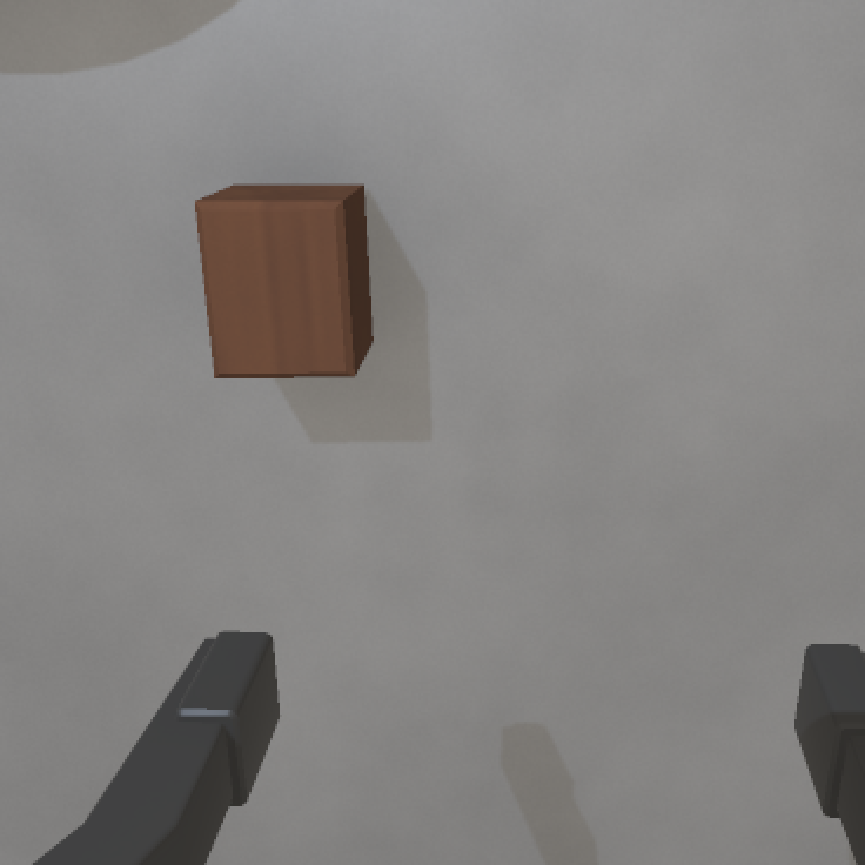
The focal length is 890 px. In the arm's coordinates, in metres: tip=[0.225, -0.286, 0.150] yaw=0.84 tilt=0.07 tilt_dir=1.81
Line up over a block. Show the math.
Block: pixel (285, 280)
Spot straight below the gripper: (531, 448)
Gap right in the image ≈ -0.046 m
Gap up in the image ≈ 0.044 m
Image right, in the arm's axes = (cos(yaw), sin(yaw)) = (cos(0.84), sin(0.84)) = (0.667, 0.745)
Image up, in the arm's axes = (-sin(yaw), cos(yaw)) = (-0.745, 0.667)
Move = gap right × image right + gap up × image up = -0.046 × (0.667, 0.745) + 0.044 × (-0.745, 0.667) = (-0.063, -0.005) m
Goal = tip + move = (0.225, -0.286) + (-0.063, -0.005) = (0.162, -0.291) m
Distance to move = √((-0.063)² + (-0.005)²) = 0.063 m
Lined up before the move (within 0.02 m)? 0.063 ≥ 0.02, so no
